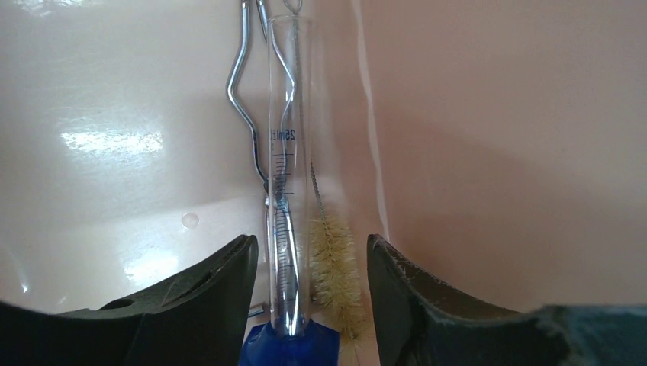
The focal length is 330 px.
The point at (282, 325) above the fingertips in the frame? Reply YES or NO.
NO
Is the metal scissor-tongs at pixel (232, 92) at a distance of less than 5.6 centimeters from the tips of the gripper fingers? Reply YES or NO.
NO
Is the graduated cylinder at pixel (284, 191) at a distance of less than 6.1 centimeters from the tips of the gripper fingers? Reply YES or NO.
YES
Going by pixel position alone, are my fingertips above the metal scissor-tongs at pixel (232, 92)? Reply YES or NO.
NO
